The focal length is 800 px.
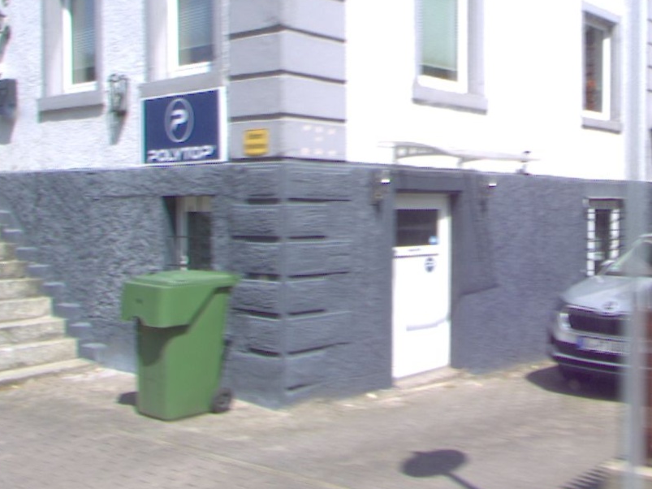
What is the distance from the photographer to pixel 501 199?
861 centimetres

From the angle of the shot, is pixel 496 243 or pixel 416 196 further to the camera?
pixel 496 243

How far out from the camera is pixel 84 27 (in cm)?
954

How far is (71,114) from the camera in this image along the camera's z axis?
9.09 metres

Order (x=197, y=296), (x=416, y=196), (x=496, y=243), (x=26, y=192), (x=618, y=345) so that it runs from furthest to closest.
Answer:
1. (x=26, y=192)
2. (x=496, y=243)
3. (x=416, y=196)
4. (x=618, y=345)
5. (x=197, y=296)

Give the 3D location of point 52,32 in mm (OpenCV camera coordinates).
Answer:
(-2833, -2187, 9392)

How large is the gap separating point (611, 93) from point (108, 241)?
6.70 meters

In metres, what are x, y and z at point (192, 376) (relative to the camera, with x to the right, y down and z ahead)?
(-0.95, 0.95, 6.39)

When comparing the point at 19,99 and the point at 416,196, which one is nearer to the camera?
the point at 416,196

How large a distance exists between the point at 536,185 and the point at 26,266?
5.62m

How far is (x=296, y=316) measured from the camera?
6697 mm

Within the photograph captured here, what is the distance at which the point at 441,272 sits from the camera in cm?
829

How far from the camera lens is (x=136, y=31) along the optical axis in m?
8.20

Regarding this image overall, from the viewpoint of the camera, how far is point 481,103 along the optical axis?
835cm

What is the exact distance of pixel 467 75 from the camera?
8453 mm

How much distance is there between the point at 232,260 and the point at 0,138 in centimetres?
445

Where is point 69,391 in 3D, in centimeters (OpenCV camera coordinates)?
(-211, 120, 751)

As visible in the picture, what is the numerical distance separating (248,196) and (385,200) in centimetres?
123

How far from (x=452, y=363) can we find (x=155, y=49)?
414 cm

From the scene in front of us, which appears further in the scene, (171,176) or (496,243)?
(496,243)

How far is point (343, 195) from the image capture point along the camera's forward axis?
698cm

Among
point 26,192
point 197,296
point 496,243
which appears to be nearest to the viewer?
point 197,296

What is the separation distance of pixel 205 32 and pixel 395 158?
6.84 ft
